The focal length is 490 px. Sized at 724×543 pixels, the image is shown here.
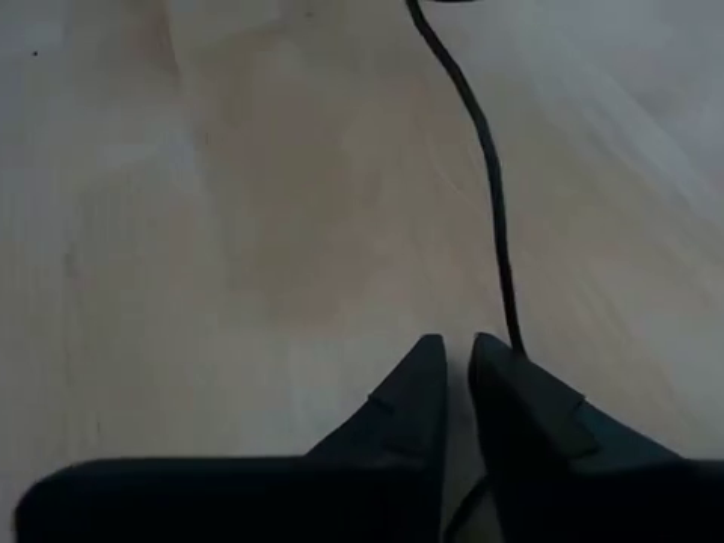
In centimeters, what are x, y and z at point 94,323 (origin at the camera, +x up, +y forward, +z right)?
(-1.2, 12.3, -6.3)

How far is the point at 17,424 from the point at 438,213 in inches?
4.11

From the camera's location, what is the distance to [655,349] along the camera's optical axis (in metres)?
0.09

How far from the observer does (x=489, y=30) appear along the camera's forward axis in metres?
0.14

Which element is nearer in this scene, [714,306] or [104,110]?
[714,306]

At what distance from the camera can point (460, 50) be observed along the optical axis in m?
0.14

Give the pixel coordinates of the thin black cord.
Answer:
(489,166)

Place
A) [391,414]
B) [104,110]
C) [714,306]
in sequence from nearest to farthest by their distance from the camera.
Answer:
1. [391,414]
2. [714,306]
3. [104,110]

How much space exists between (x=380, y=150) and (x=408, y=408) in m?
0.08

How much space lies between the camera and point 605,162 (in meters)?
0.12

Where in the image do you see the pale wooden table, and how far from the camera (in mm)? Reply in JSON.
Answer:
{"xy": [154, 227], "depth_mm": 134}

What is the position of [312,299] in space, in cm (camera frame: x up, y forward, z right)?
(-0.6, 11.4, -1.1)

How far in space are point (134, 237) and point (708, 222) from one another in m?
0.14

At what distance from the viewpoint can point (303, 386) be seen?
0.343 feet

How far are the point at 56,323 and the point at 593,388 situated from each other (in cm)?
12.4

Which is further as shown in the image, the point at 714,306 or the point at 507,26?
the point at 507,26

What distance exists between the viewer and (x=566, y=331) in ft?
0.32

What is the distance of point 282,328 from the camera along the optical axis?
0.11m

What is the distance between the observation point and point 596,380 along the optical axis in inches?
3.69
